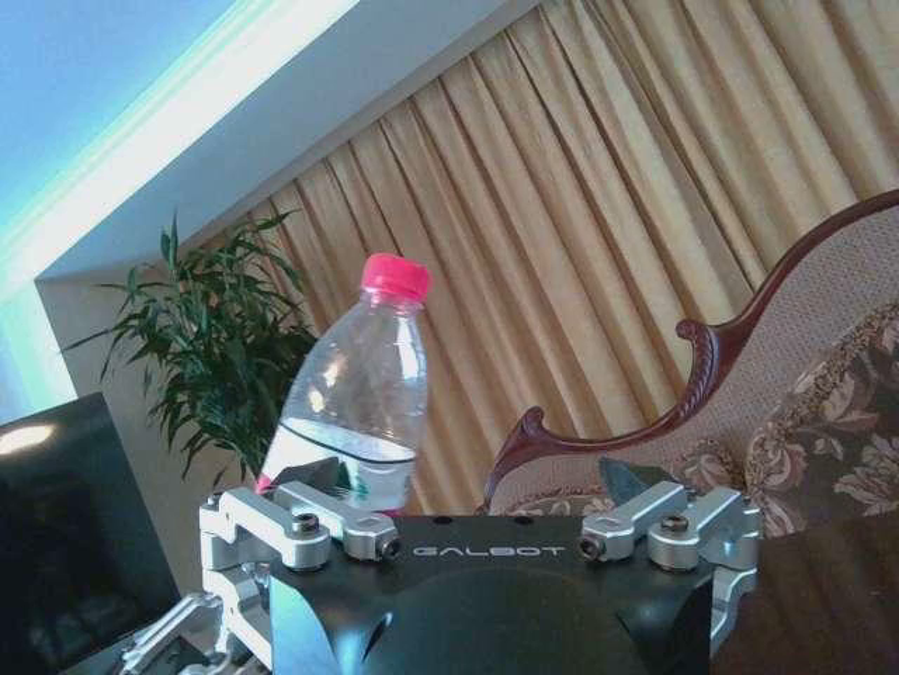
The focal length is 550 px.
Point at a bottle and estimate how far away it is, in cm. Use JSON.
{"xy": [353, 398], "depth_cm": 24.1}
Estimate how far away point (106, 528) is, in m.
2.16
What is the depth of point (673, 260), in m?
2.09
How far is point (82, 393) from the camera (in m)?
2.44
